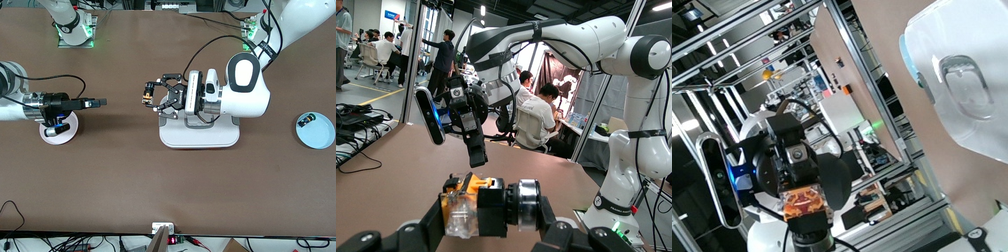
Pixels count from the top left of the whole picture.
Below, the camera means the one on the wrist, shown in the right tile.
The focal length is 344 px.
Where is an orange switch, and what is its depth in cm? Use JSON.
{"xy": [804, 200], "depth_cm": 31.5}
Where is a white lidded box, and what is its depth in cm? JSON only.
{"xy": [1000, 79], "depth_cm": 37.8}
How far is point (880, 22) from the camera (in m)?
1.24
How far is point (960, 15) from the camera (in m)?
0.39
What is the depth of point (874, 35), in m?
1.41
